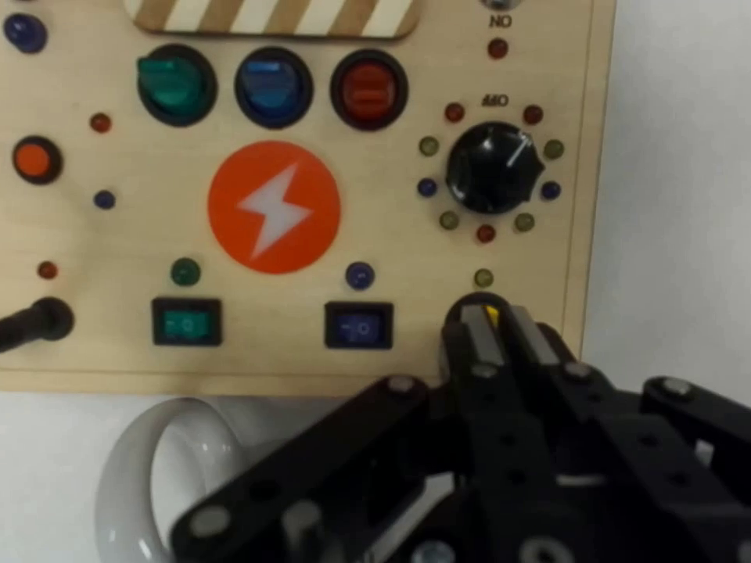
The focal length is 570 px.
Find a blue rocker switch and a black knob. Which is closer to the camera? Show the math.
Blue rocker switch: pixel (358, 327), depth: about 18.0 cm
Black knob: pixel (494, 168), depth: about 15.6 cm
Comparison: 15.6 < 18.0
Answer: black knob
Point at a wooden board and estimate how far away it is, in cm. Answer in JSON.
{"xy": [153, 199], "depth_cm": 17.2}
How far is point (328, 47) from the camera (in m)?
0.165
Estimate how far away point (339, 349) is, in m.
0.181
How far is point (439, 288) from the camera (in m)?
0.178
